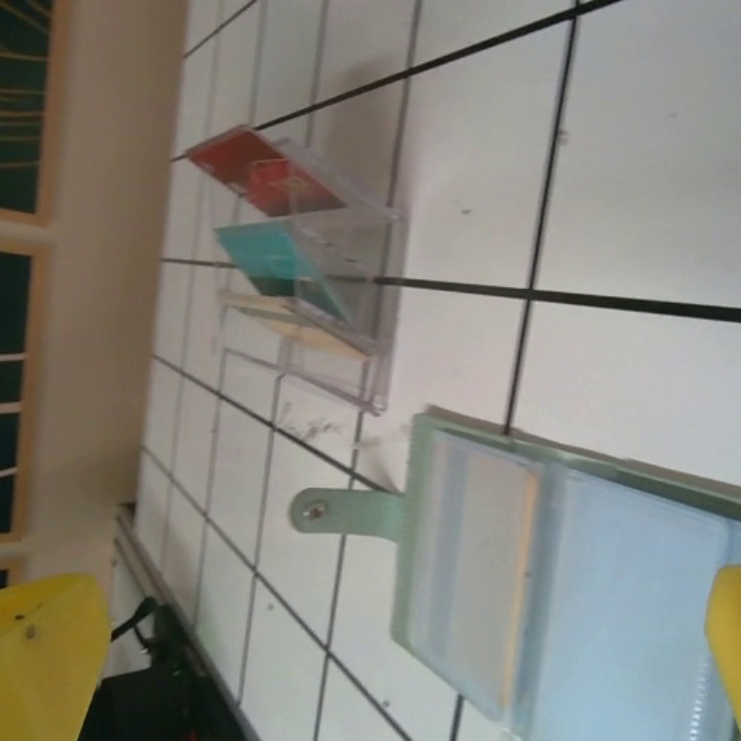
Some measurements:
**Centring the red card near (244,165) horizontally in the frame: does it need to travel right or left?**
Right

**Moving the gripper left: does that take it away from the pale tan card near (306,332)?**
No

**If the camera-carrying gripper advances 40 cm, do the fingertips travel past the point even with the teal card near (269,255)?**
Yes

**Picture-wise, does getting the pale tan card near (306,332) to the red card near (244,165) require moving it down or up?**
Up

**Does a leftward translation of the gripper move it toward the teal card near (269,255)?**
Yes

